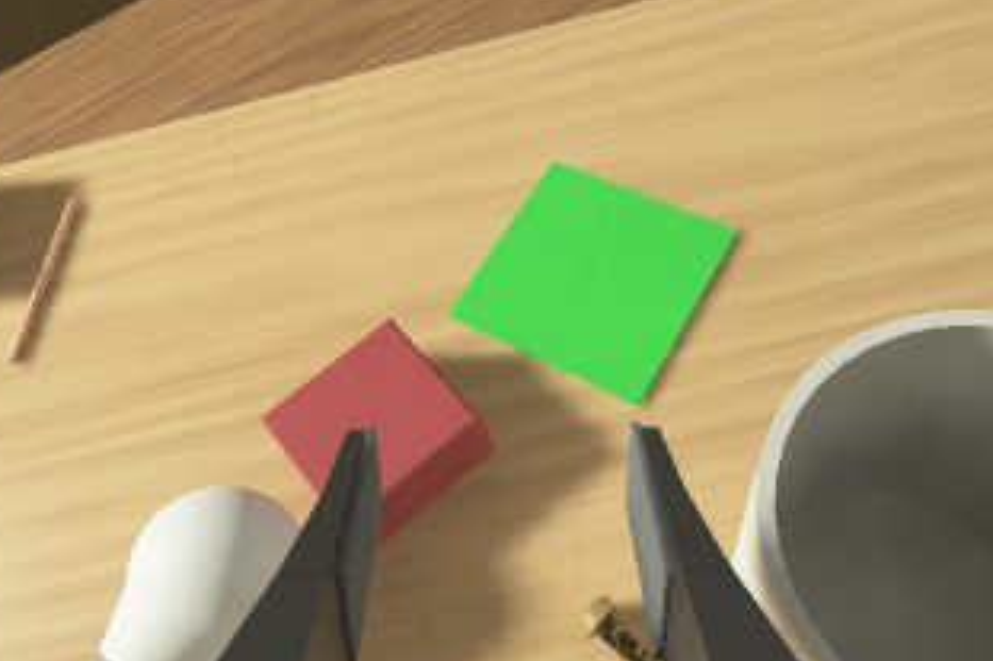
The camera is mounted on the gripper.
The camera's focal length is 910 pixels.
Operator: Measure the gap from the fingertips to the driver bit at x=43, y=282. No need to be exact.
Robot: 23 centimetres
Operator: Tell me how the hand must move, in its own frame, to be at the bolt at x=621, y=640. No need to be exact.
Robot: Right: 3 centimetres / down: 9 centimetres / forward: 5 centimetres
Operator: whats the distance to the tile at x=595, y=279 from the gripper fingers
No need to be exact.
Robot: 15 centimetres
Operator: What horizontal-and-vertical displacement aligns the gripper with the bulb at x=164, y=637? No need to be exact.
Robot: Left: 8 centimetres / down: 8 centimetres
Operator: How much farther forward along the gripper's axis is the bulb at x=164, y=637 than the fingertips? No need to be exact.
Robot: 4 centimetres
